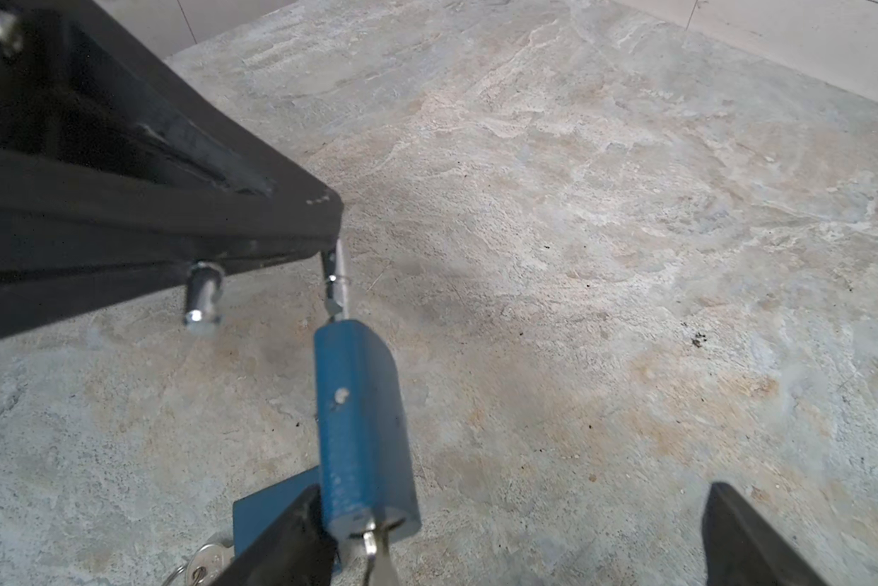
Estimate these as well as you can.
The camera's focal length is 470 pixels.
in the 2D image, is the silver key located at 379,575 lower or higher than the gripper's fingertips Lower
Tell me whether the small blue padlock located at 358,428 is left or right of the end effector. Left
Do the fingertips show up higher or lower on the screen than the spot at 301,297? Lower
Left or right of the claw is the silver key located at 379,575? Left
